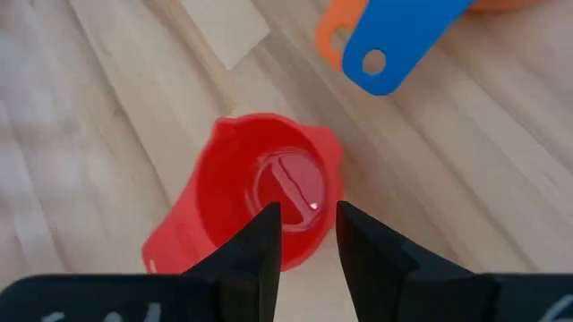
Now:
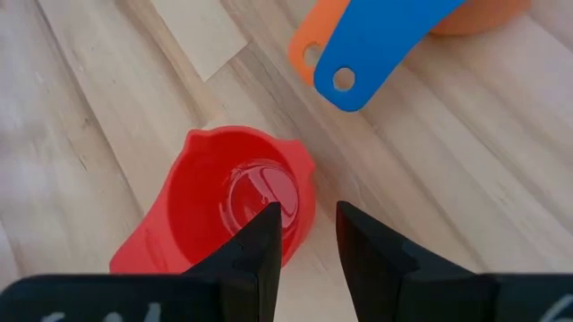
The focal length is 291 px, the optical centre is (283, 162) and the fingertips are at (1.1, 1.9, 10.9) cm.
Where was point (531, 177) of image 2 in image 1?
out of view
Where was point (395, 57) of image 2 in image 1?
[428, 38]
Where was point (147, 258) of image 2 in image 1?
[176, 245]
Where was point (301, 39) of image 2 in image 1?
[328, 23]
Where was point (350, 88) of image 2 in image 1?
[381, 72]
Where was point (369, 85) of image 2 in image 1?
[400, 67]
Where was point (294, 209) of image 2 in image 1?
[320, 198]
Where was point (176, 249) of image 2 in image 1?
[205, 237]
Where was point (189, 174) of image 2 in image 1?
[216, 163]
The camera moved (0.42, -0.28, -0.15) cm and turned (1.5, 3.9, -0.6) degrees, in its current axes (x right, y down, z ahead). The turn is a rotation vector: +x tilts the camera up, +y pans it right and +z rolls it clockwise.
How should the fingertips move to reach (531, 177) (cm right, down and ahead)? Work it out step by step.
Same point in image 1: out of view, so can't triangulate
Estimated depth ≈ 14.0 cm
Right of the camera ≈ 12.1 cm
Down from the camera ≈ 0.7 cm
From the fingertips = (right, down, depth) - fingertips = (12.1, 0.7, 14.0) - (1.1, 1.9, 10.9) = (11.0, -1.2, 3.1) cm
Between the fingers? no
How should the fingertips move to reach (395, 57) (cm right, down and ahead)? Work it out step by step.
Same point in image 1: (428, 38)
Lens distortion: small, but there's too little parallax to triangulate reliably
Estimated depth ≈ 11.7 cm
Right of the camera = (x - centre x) × depth / focal length = (395 - 283) × 11.7 / 291 = 4.5 cm
Down from the camera = (y - centre y) × depth / focal length = (57 - 162) × 11.7 / 291 = -4.2 cm
From the fingertips = (right, down, depth) - fingertips = (4.5, -4.2, 11.7) - (1.1, 1.9, 10.9) = (3.4, -6.1, 0.8) cm
Between the fingers? no
